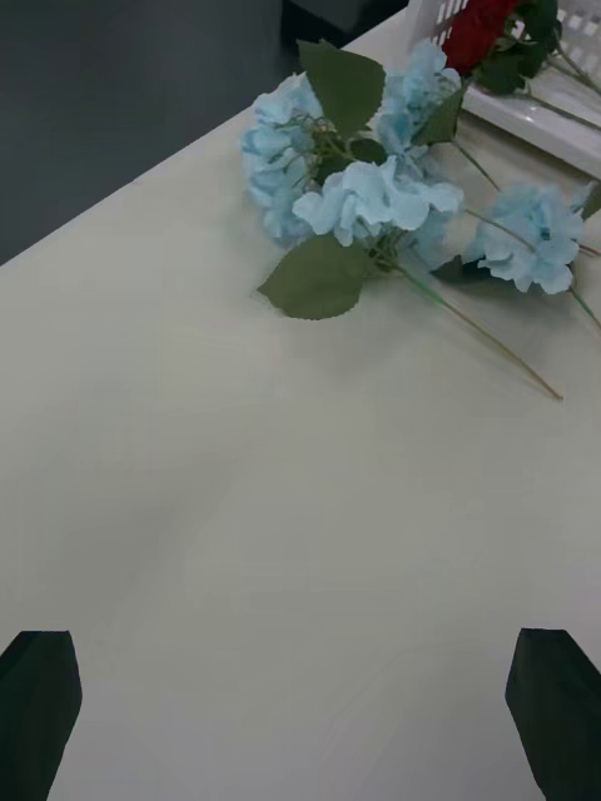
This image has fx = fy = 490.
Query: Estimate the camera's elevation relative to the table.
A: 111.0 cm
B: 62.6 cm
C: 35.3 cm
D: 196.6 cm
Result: C
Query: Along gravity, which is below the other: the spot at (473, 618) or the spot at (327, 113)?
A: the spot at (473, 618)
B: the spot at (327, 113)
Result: A
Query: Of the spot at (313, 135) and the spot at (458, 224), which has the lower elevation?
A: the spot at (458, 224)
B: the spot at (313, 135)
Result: A
